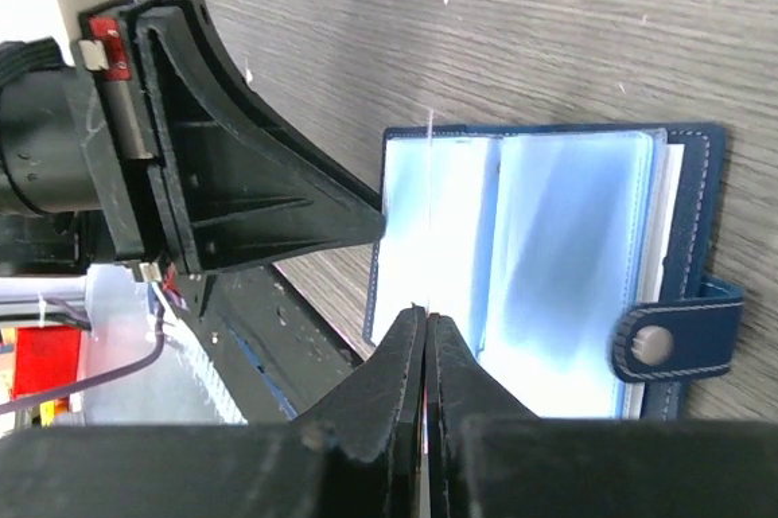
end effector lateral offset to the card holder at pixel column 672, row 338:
Right by 6.0 cm.
